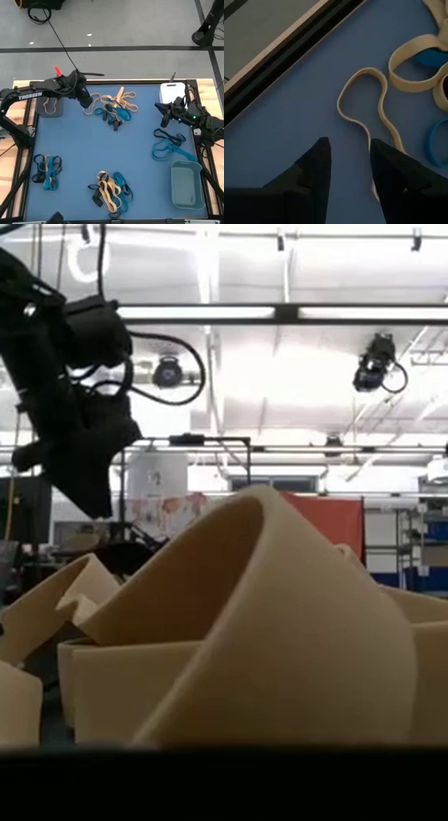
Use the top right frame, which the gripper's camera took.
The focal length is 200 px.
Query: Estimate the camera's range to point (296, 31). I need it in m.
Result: ~0.23 metres.
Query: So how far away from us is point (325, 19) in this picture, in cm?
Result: ~23 centimetres.
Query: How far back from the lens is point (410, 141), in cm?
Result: ~21 centimetres.
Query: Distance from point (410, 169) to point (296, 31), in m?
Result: ~0.21 metres.
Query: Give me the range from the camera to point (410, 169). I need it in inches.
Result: ~3 inches.
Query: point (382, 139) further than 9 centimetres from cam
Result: Yes.
